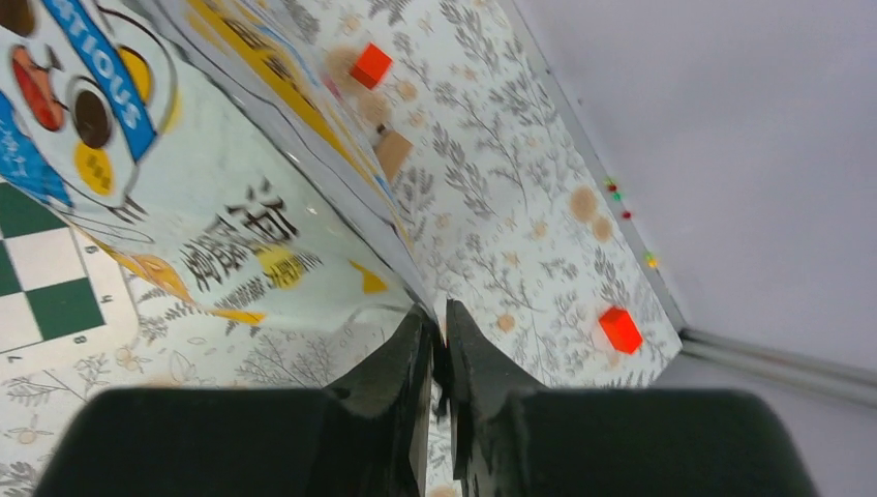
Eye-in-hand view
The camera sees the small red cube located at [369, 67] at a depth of 37.6 cm.
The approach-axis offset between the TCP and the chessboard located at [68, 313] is 8.9 cm.
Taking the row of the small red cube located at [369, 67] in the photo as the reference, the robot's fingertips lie below it.
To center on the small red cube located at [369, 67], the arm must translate left.
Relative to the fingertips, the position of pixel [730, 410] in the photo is lower.
